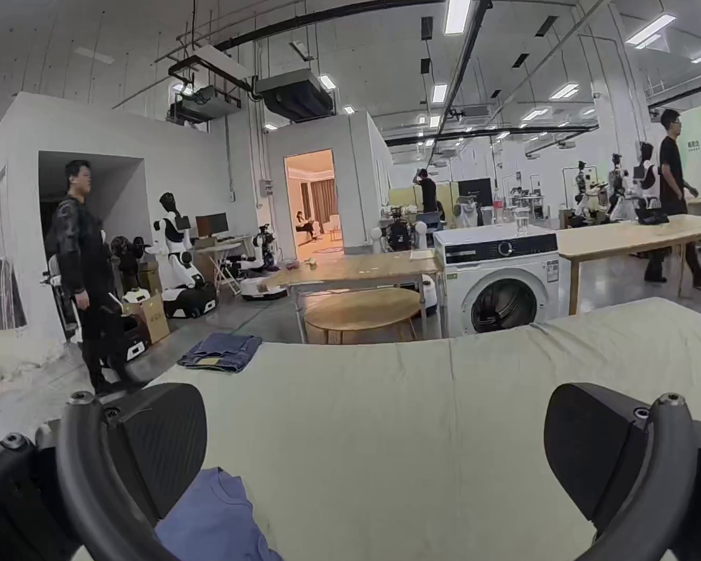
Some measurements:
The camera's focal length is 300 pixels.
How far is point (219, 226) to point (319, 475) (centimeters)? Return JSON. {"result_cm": 552.1}
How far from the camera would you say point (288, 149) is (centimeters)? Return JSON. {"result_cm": 616.2}
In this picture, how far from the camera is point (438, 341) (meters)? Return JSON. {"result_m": 1.042}
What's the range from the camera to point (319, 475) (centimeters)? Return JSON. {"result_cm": 52.7}
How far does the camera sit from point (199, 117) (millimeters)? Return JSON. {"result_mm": 5075}
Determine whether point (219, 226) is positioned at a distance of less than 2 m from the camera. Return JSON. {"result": false}
